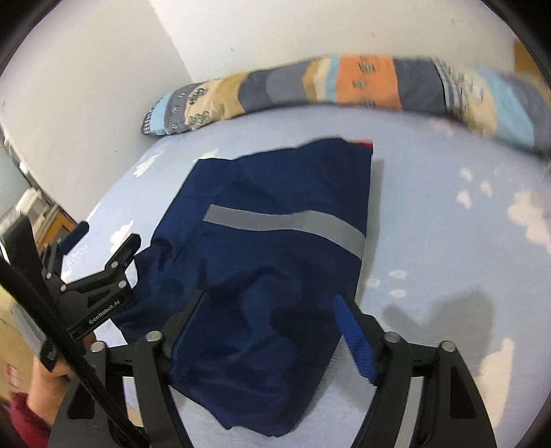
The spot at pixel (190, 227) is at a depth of 10.0 inches.
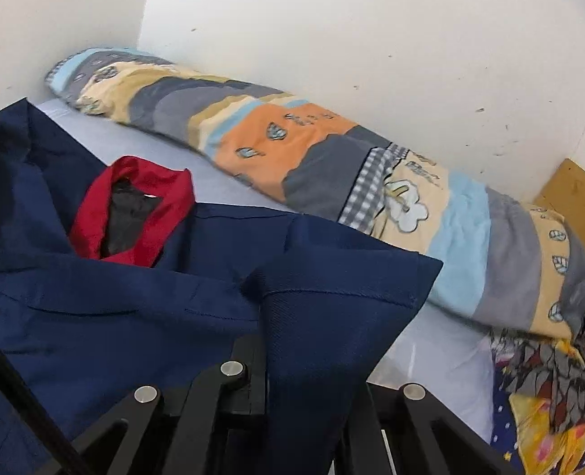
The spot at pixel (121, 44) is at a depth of 36.0 inches.
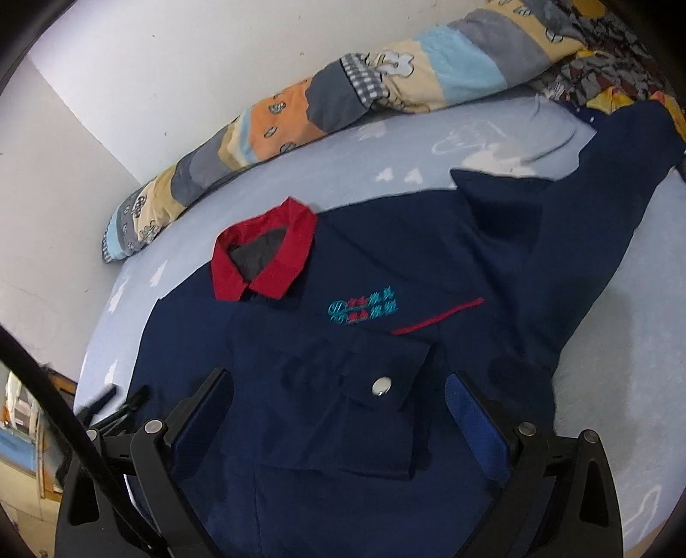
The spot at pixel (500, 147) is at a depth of 10.5 inches.
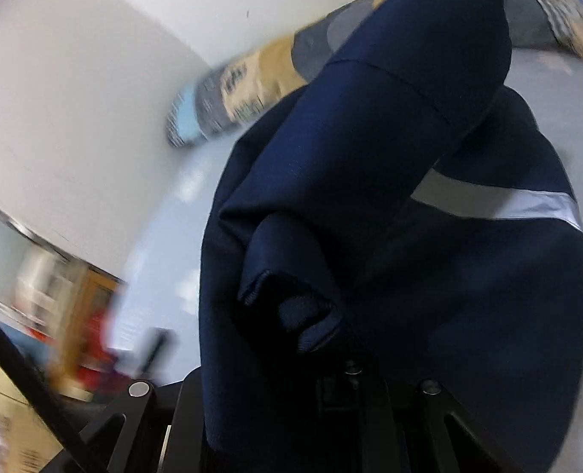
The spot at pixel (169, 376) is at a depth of 10.6 inches.
